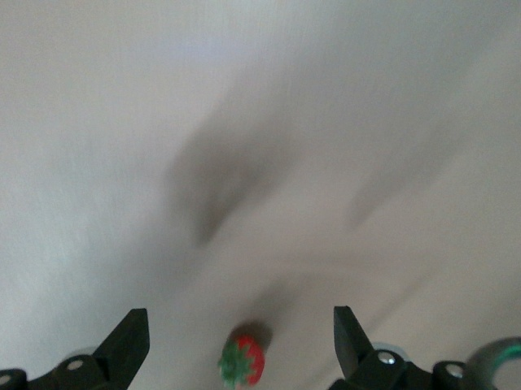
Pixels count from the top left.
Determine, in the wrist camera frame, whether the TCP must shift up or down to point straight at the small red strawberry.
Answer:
down
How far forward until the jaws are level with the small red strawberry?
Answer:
0.055 m
